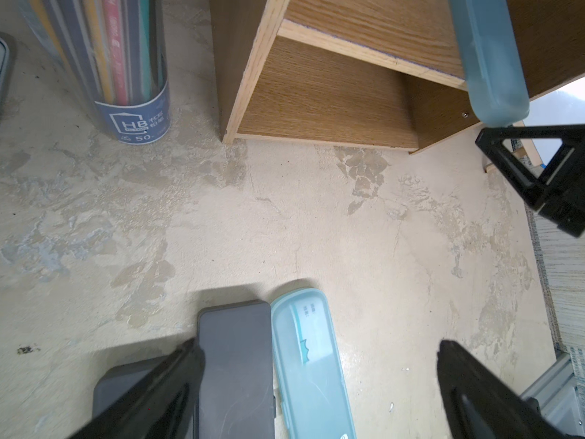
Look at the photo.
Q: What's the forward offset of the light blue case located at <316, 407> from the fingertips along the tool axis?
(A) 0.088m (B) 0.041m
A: (A)
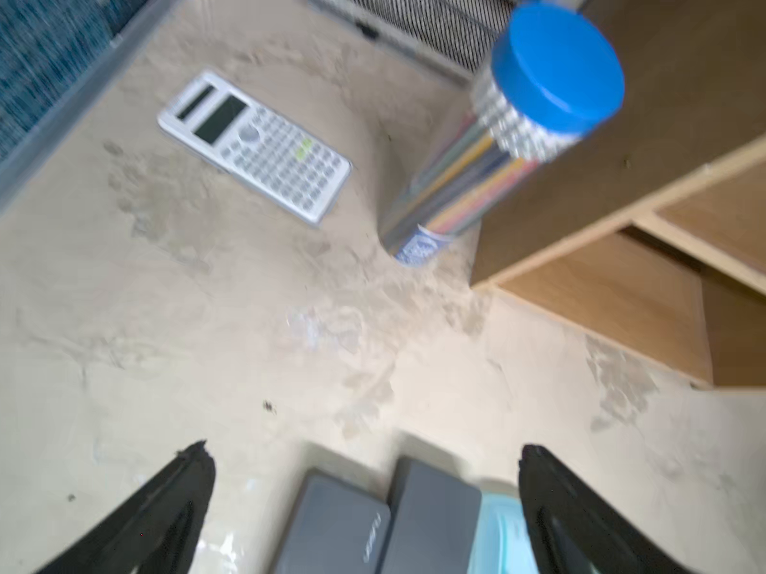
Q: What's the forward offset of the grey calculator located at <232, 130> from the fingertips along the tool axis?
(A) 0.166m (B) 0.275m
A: (B)
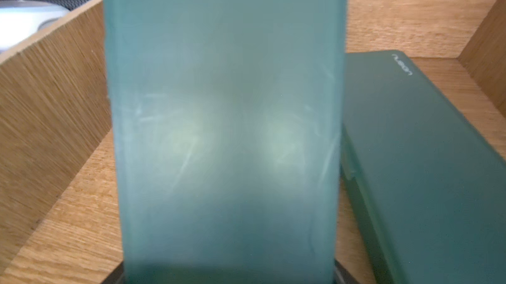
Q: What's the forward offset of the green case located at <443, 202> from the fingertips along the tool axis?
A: 0.012m
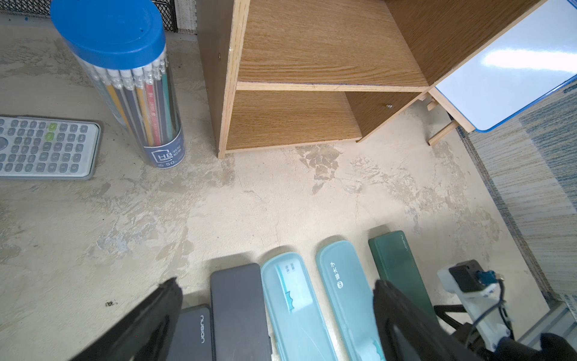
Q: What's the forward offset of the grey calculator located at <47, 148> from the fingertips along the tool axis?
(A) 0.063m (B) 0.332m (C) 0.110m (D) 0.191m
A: (D)
